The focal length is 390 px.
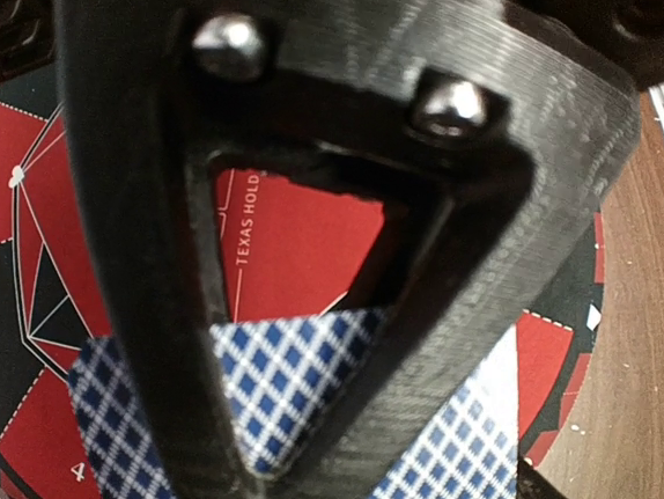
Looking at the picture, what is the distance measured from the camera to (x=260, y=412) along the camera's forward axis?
0.048m

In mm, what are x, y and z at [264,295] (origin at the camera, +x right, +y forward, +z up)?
(-34, 191, -23)

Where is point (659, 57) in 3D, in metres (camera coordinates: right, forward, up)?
(0.035, 0.028, 0.021)

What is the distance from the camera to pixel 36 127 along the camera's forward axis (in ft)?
0.716

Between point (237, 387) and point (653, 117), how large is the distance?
343 mm

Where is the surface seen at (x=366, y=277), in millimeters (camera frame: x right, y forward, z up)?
(6, 70, -5)

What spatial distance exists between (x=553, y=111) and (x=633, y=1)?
0.015 meters

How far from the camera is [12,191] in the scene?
0.678 ft

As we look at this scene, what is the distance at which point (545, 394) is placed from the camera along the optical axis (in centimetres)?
17.7

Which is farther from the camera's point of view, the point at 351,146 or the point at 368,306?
the point at 368,306

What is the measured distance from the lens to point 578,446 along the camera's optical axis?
0.561ft

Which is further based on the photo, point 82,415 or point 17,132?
point 17,132

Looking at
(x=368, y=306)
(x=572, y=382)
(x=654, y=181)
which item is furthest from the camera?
(x=654, y=181)

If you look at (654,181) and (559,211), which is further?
(654,181)

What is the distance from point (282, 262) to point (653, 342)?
0.234 m

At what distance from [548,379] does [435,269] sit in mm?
181

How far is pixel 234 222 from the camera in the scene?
0.200 meters

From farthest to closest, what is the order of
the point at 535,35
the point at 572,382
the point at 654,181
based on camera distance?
the point at 654,181, the point at 572,382, the point at 535,35

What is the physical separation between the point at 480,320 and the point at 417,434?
0.65 inches

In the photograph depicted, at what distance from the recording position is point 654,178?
0.211 metres

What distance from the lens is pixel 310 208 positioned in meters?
0.201

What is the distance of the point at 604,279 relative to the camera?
19.4 cm

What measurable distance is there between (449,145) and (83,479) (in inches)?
9.62
